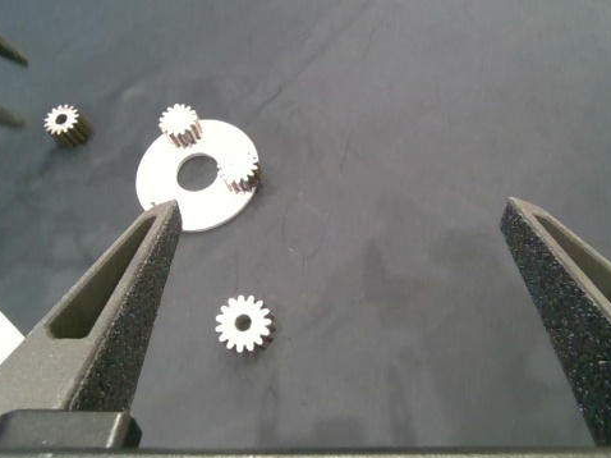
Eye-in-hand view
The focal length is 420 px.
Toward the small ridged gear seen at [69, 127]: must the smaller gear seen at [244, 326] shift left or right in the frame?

Left

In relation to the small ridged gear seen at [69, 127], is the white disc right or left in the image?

Right

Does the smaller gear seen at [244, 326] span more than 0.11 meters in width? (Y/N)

N

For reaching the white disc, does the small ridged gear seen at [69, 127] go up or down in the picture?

Down

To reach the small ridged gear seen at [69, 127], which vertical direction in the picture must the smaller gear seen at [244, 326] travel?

Up

